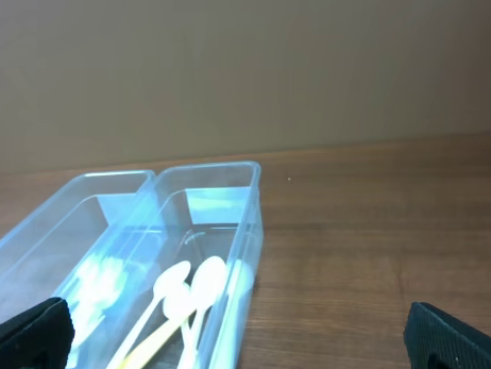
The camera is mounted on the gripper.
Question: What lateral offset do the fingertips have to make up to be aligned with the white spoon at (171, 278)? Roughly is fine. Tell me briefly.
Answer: Around 8 cm to the left.

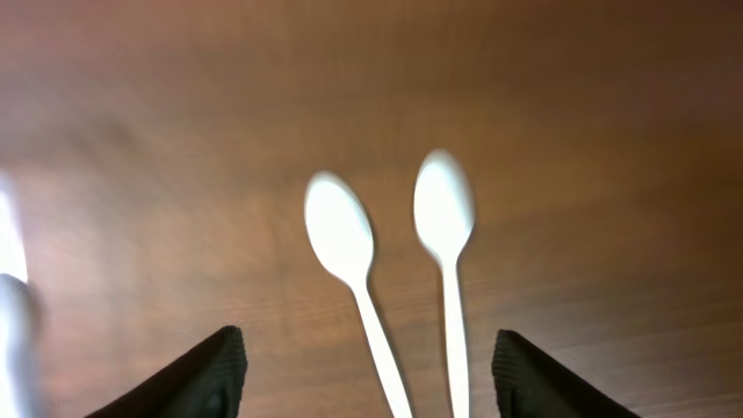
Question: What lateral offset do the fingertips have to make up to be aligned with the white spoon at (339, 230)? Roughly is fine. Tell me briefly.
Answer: Around 2 cm to the left.

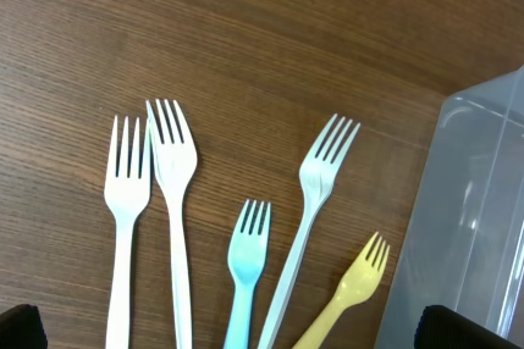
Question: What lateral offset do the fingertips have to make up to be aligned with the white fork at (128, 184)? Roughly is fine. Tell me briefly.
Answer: Around 6 cm to the left.

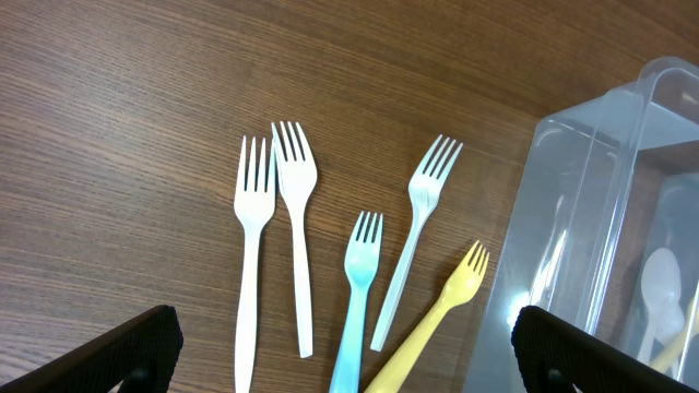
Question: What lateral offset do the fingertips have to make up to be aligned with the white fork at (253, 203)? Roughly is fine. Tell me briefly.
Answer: Around 6 cm to the left.

